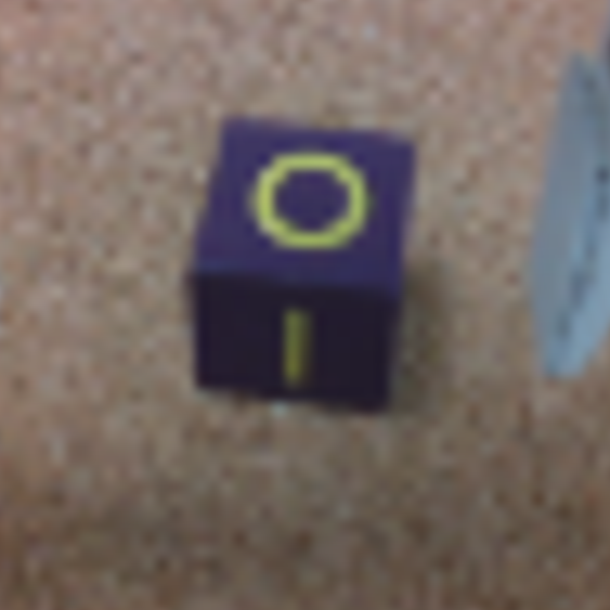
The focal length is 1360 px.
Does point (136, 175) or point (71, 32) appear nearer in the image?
point (136, 175)

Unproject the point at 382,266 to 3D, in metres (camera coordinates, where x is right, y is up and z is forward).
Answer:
(0.013, 0.006, 0.220)

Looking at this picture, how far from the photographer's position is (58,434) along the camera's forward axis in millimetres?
240

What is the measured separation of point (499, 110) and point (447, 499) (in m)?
0.099

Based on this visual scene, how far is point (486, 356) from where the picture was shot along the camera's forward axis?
0.253m

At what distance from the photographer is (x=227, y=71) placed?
30.0 cm

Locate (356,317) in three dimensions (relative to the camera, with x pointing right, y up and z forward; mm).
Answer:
(8, -2, 222)

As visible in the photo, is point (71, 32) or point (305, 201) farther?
point (71, 32)

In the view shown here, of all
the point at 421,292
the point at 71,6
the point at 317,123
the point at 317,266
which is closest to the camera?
the point at 317,266

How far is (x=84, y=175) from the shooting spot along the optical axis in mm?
280

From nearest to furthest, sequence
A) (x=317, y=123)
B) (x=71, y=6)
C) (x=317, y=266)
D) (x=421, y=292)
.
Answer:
(x=317, y=266), (x=421, y=292), (x=317, y=123), (x=71, y=6)

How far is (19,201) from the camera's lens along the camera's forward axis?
0.275 m

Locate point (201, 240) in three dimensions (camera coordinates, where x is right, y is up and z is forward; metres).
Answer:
(-0.017, 0.011, 0.224)

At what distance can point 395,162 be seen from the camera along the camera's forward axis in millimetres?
235

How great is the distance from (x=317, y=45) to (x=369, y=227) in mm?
93

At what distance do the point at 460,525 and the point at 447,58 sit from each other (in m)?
0.119

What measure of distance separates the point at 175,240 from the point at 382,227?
0.058 meters

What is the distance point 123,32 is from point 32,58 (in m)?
0.021

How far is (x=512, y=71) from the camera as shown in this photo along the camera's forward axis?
30.2 centimetres

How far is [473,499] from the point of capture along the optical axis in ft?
0.765

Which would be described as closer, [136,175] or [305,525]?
[305,525]

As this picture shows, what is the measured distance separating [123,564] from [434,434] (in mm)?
59

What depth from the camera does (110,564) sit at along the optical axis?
8.83 inches
